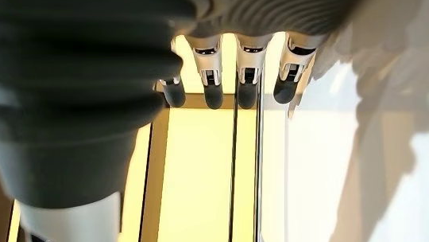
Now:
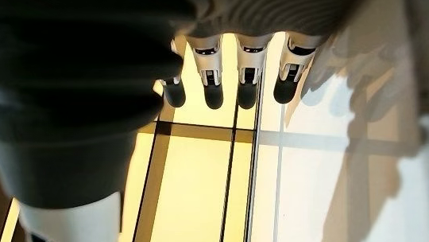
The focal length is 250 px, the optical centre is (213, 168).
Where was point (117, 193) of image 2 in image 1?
on the gripper
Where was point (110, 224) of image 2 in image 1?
on the gripper
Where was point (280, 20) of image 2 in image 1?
on the gripper
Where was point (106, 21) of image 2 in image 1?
on the gripper
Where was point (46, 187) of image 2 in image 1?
on the gripper
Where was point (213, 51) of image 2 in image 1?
on the gripper
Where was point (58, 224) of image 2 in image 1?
on the gripper
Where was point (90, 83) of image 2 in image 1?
on the gripper
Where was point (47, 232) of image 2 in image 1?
on the gripper
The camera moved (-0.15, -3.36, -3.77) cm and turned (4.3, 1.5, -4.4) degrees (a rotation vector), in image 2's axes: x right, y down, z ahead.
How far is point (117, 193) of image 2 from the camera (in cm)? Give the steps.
In image 1: it moves with the camera, so can't triangulate
Depth ≈ 6.7 cm
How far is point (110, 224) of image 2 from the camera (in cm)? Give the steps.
In image 1: it moves with the camera, so can't triangulate
Depth ≈ 6.9 cm
